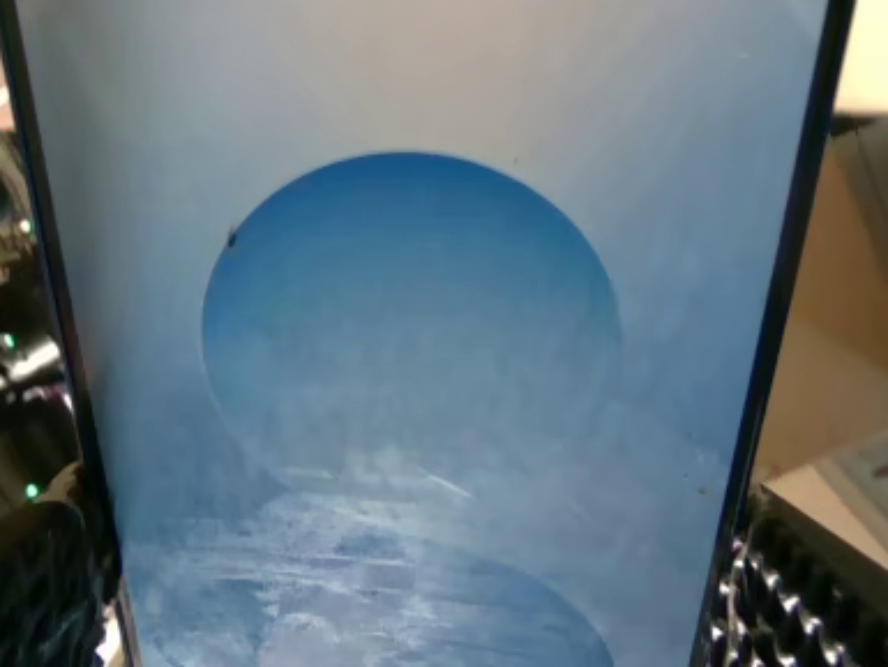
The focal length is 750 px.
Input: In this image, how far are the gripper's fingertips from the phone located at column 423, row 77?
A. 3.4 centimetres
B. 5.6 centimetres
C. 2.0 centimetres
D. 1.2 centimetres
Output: B.
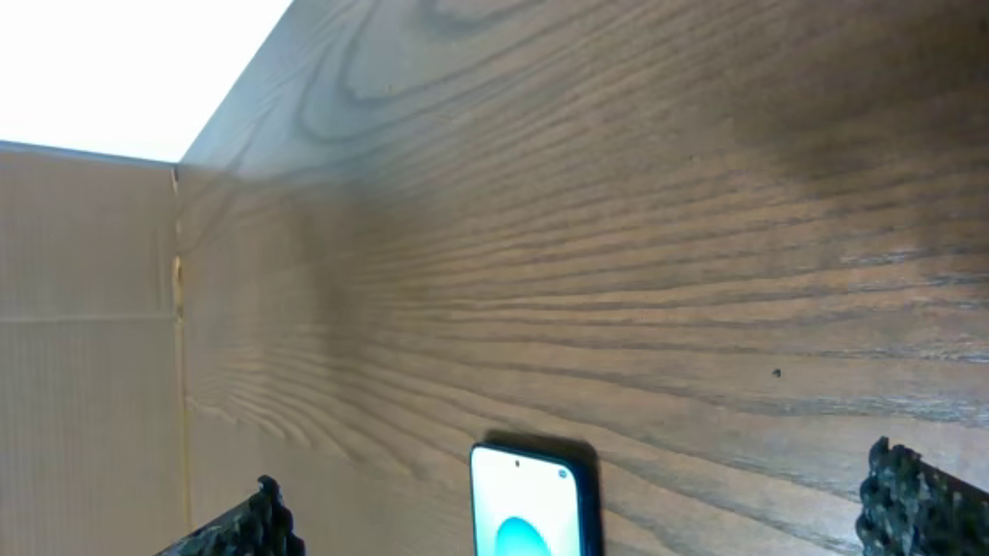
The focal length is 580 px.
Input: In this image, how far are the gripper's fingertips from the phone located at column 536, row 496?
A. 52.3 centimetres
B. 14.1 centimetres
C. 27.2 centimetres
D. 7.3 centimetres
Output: B.
